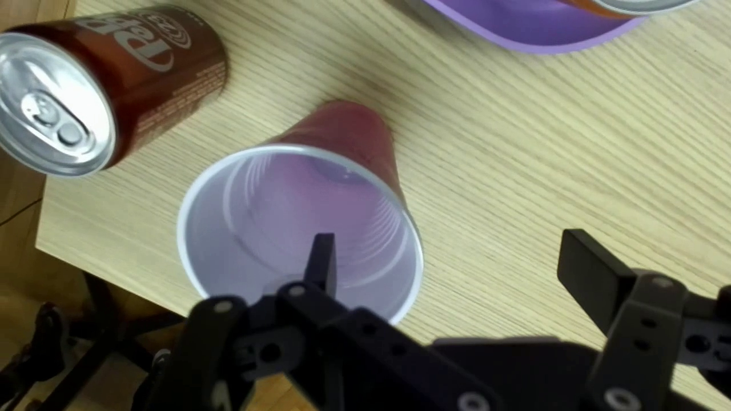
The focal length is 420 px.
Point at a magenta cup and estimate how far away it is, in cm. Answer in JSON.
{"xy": [308, 184], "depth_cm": 24.8}
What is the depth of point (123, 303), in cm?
138.2
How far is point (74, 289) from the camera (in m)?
1.376
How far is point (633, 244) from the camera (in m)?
0.268
